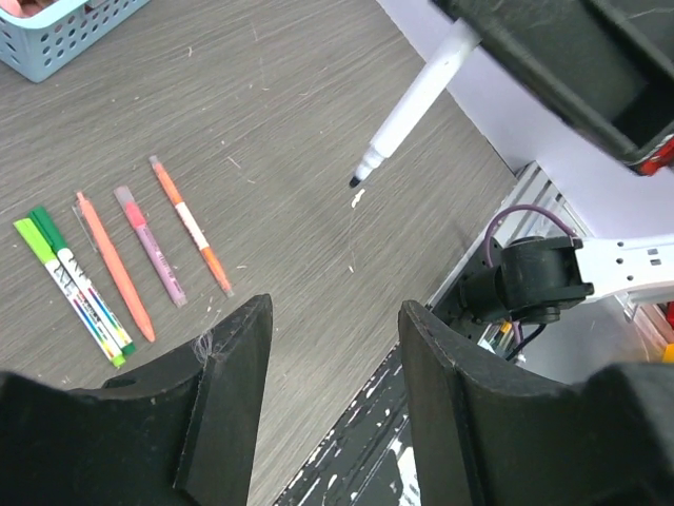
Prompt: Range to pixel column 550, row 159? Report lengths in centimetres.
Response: about 67.8 centimetres

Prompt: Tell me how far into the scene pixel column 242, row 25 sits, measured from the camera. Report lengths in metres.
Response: about 0.494 metres

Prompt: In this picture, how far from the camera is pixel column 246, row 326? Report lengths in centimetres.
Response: about 11.1 centimetres

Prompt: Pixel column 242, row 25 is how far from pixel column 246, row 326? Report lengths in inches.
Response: about 19.4 inches

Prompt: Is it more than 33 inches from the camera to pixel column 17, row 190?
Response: no

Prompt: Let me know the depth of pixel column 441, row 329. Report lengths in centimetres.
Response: about 10.8 centimetres

